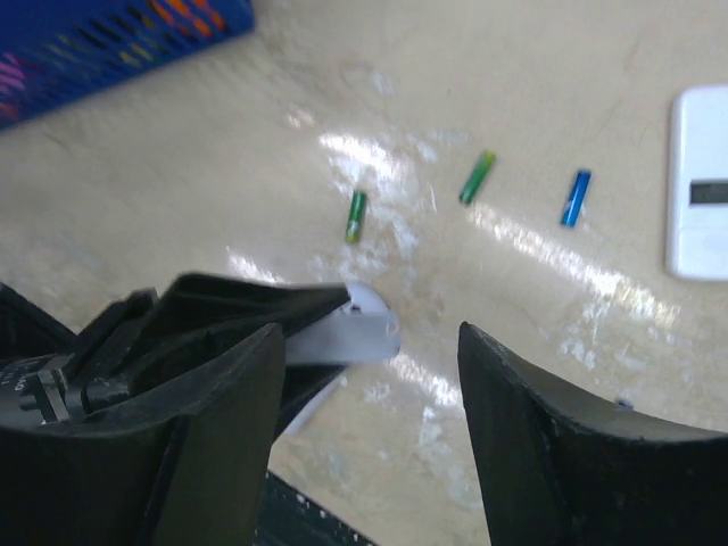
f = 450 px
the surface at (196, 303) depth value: 7.6 inches
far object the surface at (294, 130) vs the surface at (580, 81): the surface at (294, 130)
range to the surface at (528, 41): 13.6 inches
